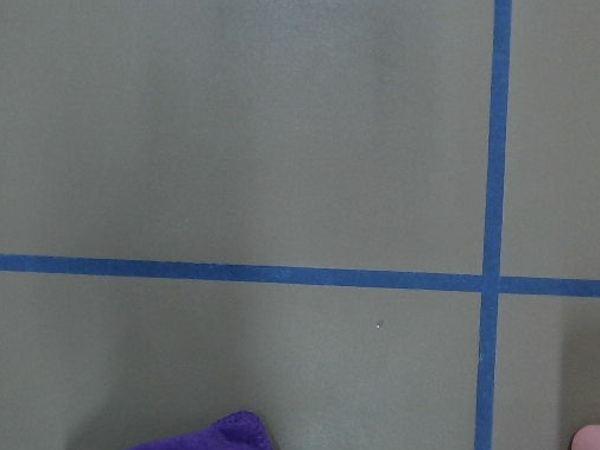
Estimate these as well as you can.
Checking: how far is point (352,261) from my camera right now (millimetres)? 322 millimetres
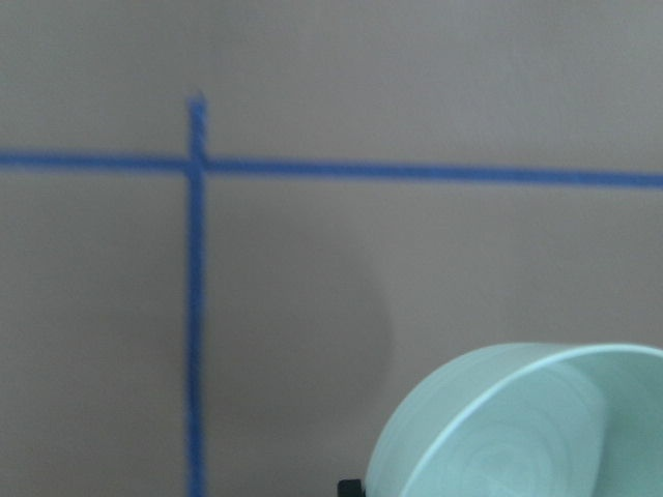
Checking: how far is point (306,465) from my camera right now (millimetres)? 268 millimetres
